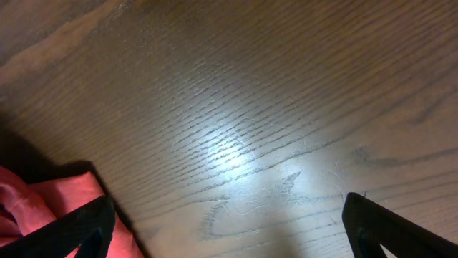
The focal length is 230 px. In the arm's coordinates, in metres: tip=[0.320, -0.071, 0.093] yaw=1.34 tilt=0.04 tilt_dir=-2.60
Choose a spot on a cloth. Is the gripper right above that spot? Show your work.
Cloth: pixel (37, 203)
Spot straight below the gripper: (231, 120)
Error right in the picture ≈ -0.167 m
Error up in the picture ≈ -0.069 m
Picture right, in the arm's axes = (cos(yaw), sin(yaw)) = (cos(1.34), sin(1.34)) = (0.229, 0.973)
Picture up, in the arm's axes = (-sin(yaw), cos(yaw)) = (-0.973, 0.229)
Move = error right × picture right + error up × picture up = -0.167 × (0.229, 0.973) + (-0.069) × (-0.973, 0.229) = (0.029, -0.178) m
New position = tip + move = (0.320, -0.071) + (0.029, -0.178) = (0.349, -0.249) m
Distance to move = √(0.029² + (-0.178)²) = 0.180 m
Lined up (within 0.02 m)? 0.180 ≥ 0.02, so no
